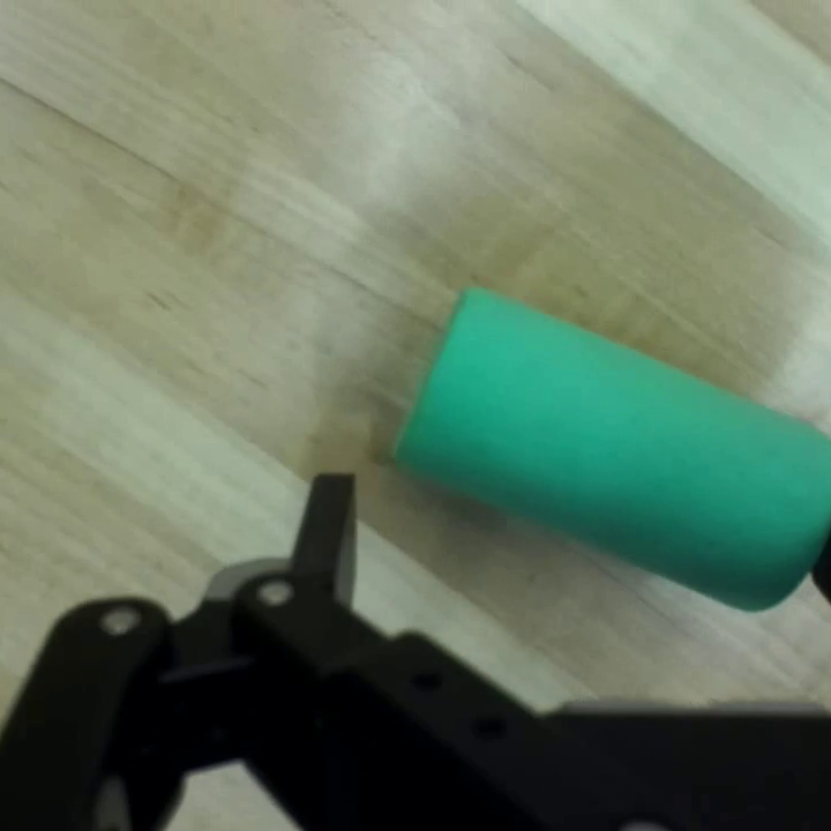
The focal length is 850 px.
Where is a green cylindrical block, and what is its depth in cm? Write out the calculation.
Location: (563, 428)
Endpoints: (429, 373), (826, 537)
Apparent span = √((826 − 429)² + (537 − 373)²) = 430 px
Actual span ≈ 7.4 cm
Depth = focal length × actual span / apparent span = 850 × 7.4 / 430 = 14.6 cm
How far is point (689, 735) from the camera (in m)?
0.091
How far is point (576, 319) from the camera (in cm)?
17.8
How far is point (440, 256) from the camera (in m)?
0.178
